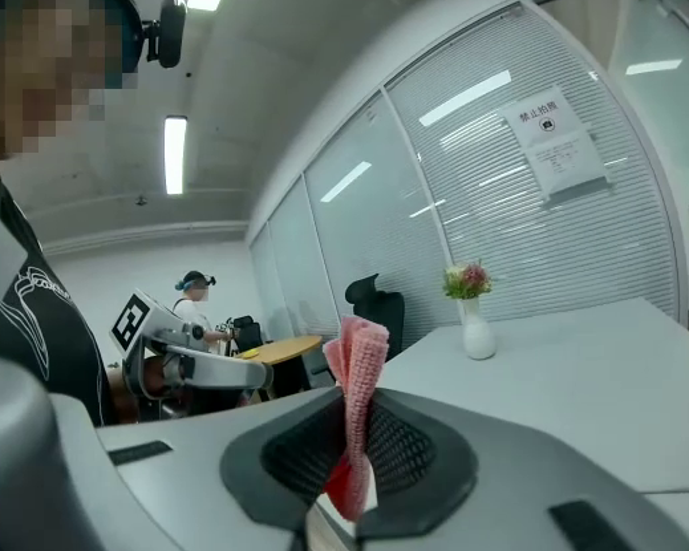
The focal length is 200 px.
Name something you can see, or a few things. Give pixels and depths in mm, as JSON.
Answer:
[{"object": "cloth", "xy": [360, 393], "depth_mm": 87}]

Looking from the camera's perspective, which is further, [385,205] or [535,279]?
[385,205]

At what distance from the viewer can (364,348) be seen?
9.3cm

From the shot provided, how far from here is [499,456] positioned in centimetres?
3.3

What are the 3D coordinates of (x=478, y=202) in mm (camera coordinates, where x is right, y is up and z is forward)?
(676, 385, 878)

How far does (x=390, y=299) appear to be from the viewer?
1.213 m

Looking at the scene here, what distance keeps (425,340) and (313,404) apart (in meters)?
0.982

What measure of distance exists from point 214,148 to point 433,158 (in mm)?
3217

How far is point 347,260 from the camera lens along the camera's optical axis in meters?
1.696

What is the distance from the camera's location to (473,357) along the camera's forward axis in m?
0.554

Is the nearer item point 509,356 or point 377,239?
point 509,356

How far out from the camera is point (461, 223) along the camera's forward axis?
0.960 metres

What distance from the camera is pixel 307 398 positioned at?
0.087 m

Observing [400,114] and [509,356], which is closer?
[509,356]

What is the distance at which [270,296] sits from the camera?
323.8cm

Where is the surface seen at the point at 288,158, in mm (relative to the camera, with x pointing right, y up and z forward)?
(-679, 1410, 2235)

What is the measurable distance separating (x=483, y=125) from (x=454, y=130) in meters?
0.165

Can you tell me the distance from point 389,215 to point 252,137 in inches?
109.26
